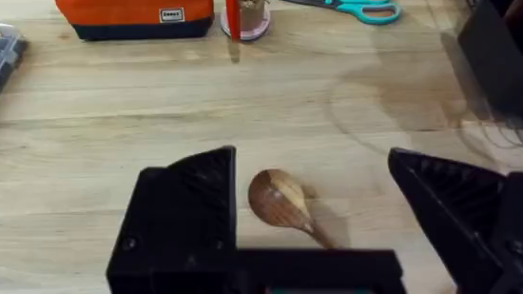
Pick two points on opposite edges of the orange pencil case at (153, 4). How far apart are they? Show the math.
Physical size: about 22.8 cm
Edge pixels: (58, 7), (212, 3)
Size in the image = sqrt((212 - 58)^2 + (7 - 3)^2) = 154 px
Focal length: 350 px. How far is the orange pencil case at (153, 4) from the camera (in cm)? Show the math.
Depth = focal length * physical size / size in the image = 350 * 22.8 / 154 = 51.8 cm
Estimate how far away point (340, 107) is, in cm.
52.4
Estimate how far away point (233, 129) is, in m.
0.509
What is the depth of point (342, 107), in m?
0.524
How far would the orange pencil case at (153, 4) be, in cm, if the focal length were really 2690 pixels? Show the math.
Depth = focal length * physical size / size in the image = 2690 * 22.8 / 154 = 398.3 cm
